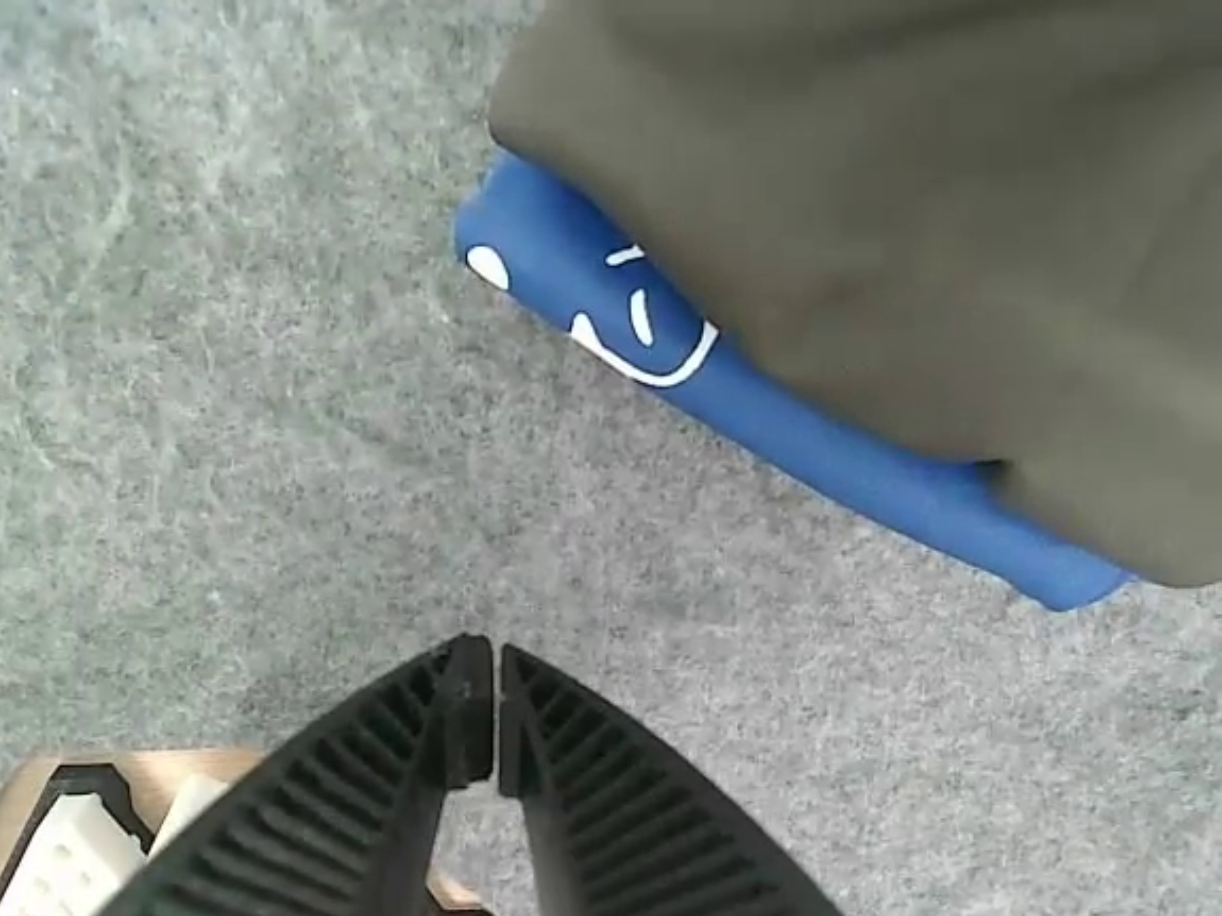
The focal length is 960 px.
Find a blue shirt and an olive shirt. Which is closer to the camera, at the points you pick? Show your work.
Blue shirt: pixel (821, 445), depth ≈ 18.1 cm
Olive shirt: pixel (885, 234), depth ≈ 15.3 cm
Comparison: 15.3 < 18.1
Answer: olive shirt
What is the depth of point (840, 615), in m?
0.255
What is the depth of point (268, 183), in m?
0.210
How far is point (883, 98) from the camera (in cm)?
15.3
